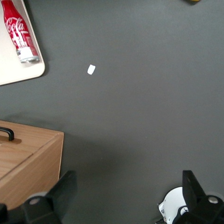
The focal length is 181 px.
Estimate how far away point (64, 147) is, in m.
0.63
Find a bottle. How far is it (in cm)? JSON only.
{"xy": [19, 32], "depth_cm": 50.3}
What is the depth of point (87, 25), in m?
0.54
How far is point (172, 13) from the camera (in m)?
0.53
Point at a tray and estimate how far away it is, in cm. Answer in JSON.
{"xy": [1, 61], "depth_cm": 55.3}
